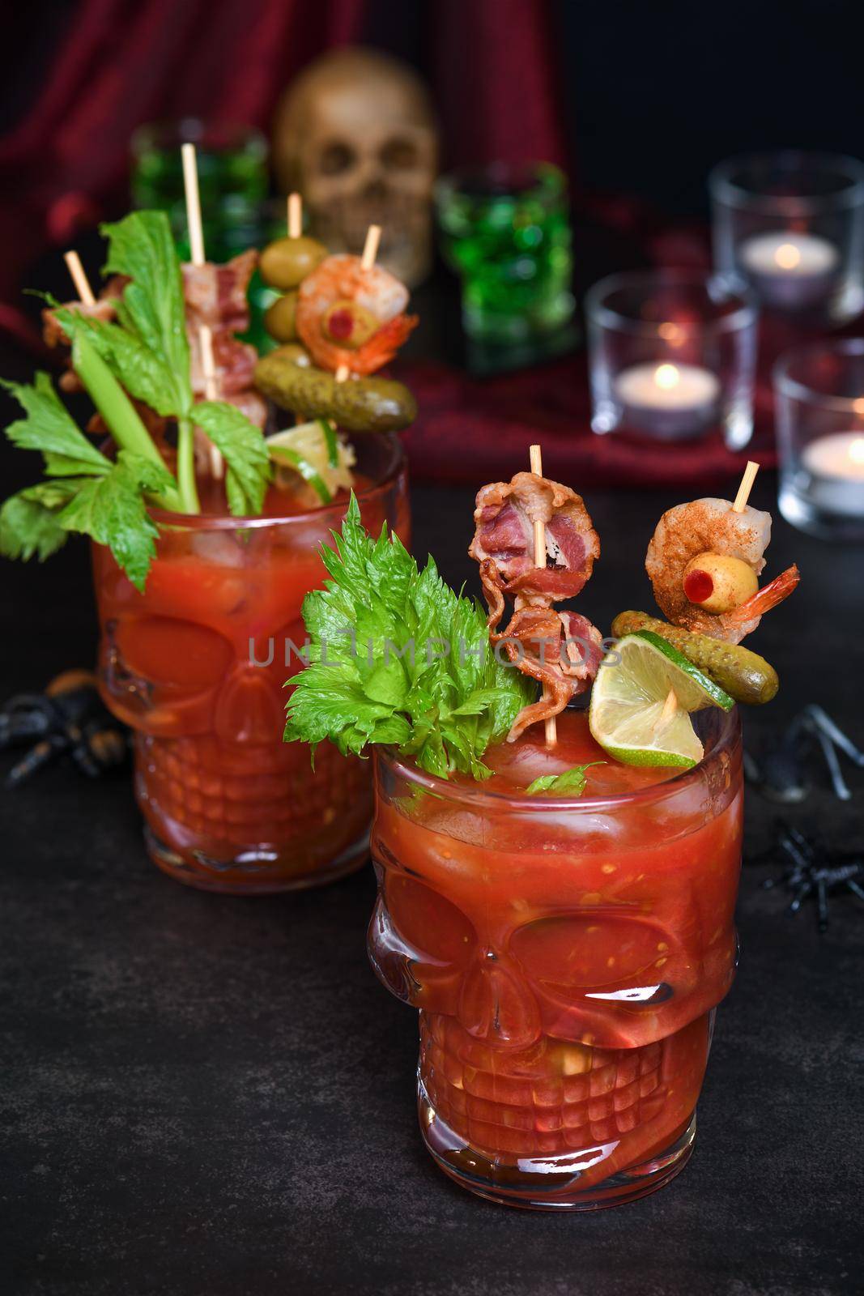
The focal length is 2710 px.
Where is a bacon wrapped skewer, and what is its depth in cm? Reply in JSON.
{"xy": [538, 587], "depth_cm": 70.6}
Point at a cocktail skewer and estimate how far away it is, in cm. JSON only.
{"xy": [201, 261], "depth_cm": 86.3}
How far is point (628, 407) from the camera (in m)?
1.17
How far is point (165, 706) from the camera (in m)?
0.85
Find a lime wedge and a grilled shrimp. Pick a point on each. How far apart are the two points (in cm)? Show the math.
Lime wedge: at (650, 703), depth ≈ 70.7 cm
Grilled shrimp: at (719, 539), depth ≈ 69.5 cm
Offset across the image ≈ 4.5 cm
Depth offset = 70.7 - 69.5 = 1.2 cm
Distance = √(offset across the image² + depth offset²) = √(4.5² + 1.2²) = 4.7 cm
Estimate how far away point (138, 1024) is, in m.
0.80
